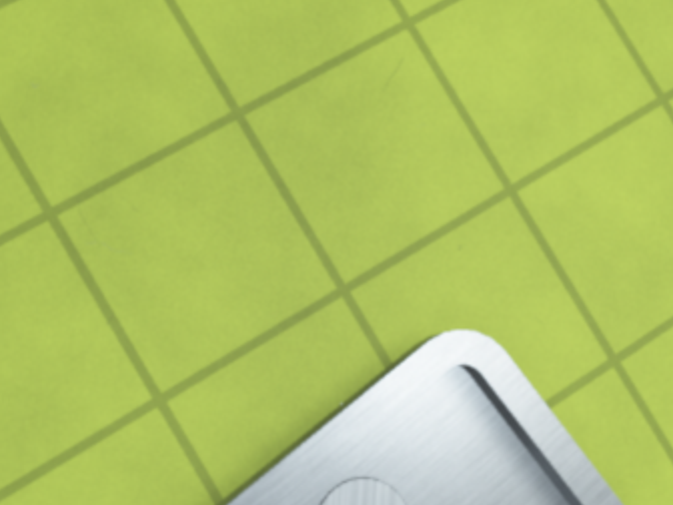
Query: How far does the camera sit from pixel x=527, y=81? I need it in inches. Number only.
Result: 8.4
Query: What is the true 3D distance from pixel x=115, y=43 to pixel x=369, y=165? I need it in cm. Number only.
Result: 6.7
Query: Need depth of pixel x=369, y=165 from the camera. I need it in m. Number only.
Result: 0.204
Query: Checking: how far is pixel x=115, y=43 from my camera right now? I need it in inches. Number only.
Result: 7.9
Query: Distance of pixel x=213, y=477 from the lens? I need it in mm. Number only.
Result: 188
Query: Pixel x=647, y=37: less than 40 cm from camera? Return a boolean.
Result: true
